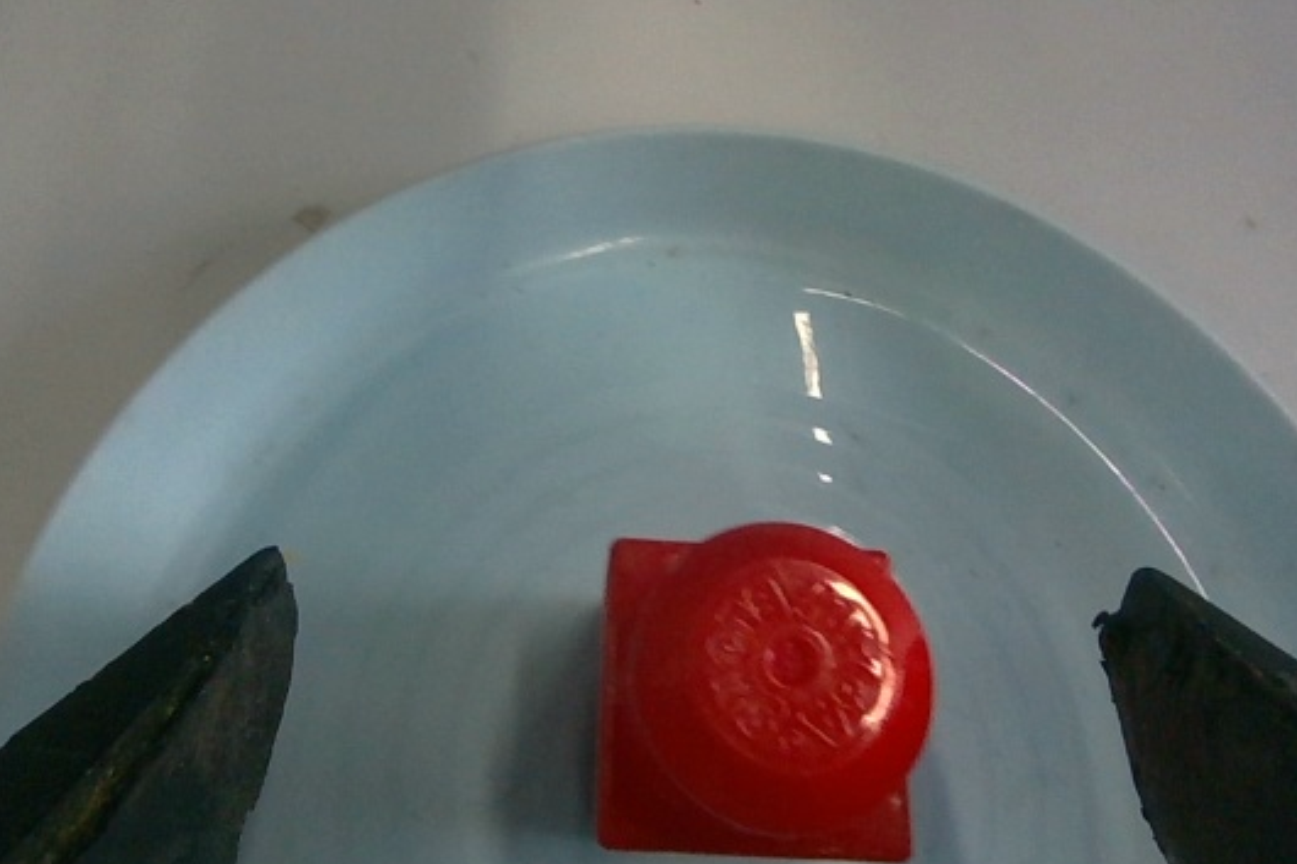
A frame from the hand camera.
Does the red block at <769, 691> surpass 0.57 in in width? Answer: yes
